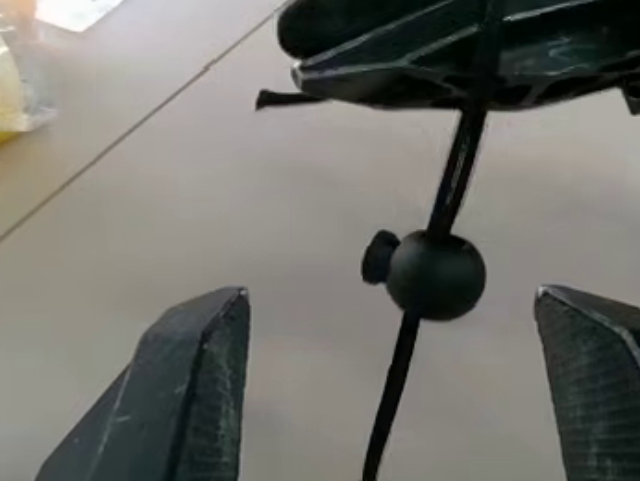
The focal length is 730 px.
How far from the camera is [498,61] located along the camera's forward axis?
0.121 metres

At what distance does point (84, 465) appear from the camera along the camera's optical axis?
0.063 m

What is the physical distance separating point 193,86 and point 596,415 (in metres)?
0.301

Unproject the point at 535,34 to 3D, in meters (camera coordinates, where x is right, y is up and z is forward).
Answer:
(0.036, 0.034, 0.123)

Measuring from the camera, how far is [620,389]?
0.240 feet

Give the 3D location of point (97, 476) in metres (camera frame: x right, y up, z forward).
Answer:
(-0.019, -0.020, 0.061)

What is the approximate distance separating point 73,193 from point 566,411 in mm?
230

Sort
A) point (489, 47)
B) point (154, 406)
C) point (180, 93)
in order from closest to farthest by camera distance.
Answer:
point (154, 406) → point (489, 47) → point (180, 93)

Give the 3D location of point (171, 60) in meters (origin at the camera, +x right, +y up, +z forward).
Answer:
(-0.073, 0.089, 0.366)

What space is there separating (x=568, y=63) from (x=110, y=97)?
252 millimetres

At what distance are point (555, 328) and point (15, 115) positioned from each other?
26.0 cm

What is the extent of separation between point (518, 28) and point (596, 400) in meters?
0.067

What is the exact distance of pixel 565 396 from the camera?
9.2cm

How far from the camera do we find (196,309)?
0.281ft

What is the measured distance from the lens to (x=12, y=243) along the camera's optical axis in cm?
25.6

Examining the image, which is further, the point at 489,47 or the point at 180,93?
the point at 180,93

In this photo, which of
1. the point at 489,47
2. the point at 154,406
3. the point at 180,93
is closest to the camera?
the point at 154,406

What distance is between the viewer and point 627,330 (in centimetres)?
7.6

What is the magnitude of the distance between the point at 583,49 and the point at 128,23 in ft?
1.022

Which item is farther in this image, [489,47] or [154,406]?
[489,47]

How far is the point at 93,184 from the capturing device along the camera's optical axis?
286mm

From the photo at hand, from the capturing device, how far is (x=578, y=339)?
87mm
